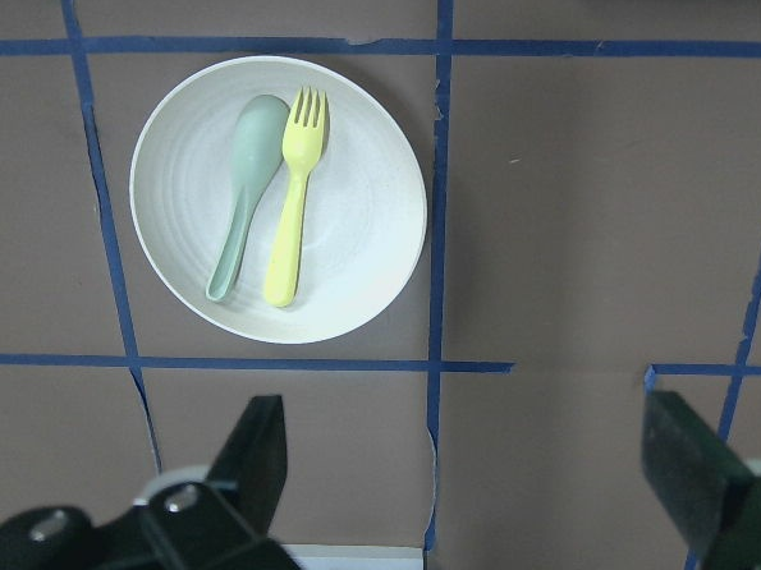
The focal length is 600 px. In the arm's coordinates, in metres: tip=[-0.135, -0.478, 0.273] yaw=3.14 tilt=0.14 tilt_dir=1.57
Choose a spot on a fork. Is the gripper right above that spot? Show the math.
Fork: pixel (302, 145)
Going straight down, the gripper lands at: (444, 181)
Gap right in the image ≈ -0.092 m
Gap up in the image ≈ 0.031 m
Image right, in the arm's axes = (cos(yaw), sin(yaw)) = (cos(3.14), sin(3.14)) = (-1.000, 0.002)
Image up, in the arm's axes = (-sin(yaw), cos(yaw)) = (-0.002, -1.000)
Move = gap right * image right + gap up * image up = -0.092 * (-1.000, 0.002) + 0.031 * (-0.002, -1.000) = (0.092, -0.031) m
Goal = tip + move = (-0.135, -0.478) + (0.092, -0.031) = (-0.043, -0.509) m
Distance to move = sqrt(0.092^2 + (-0.031)^2) = 0.097 m
Lined up (within 0.02 m)? 0.097 >= 0.02, so no
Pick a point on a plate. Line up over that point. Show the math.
Plate: pixel (365, 212)
Going straight down, the gripper lands at: (444, 181)
Gap right in the image ≈ -0.056 m
Gap up in the image ≈ -0.020 m
Image right, in the arm's axes = (cos(yaw), sin(yaw)) = (cos(3.14), sin(3.14)) = (-1.000, 0.002)
Image up, in the arm's axes = (-sin(yaw), cos(yaw)) = (-0.002, -1.000)
Move = gap right * image right + gap up * image up = -0.056 * (-1.000, 0.002) + (-0.020) * (-0.002, -1.000) = (0.056, 0.020) m
Goal = tip + move = (-0.135, -0.478) + (0.056, 0.020) = (-0.079, -0.458) m
Distance to move = sqrt(0.056^2 + 0.020^2) = 0.059 m
Lined up before the move (within 0.02 m)? 0.059 >= 0.02, so no
